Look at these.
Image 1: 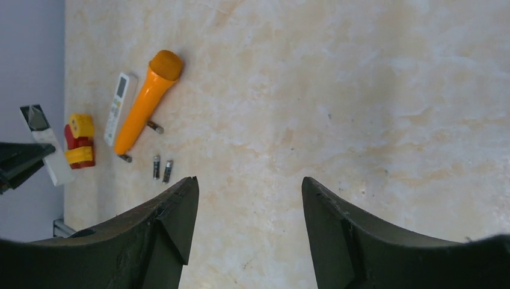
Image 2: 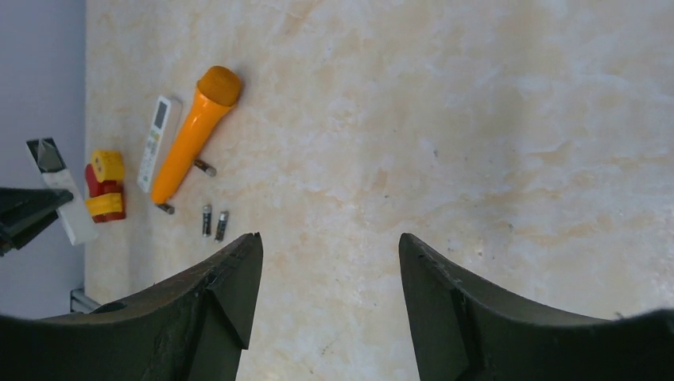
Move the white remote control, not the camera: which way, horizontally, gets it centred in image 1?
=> right
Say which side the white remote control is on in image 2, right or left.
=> left
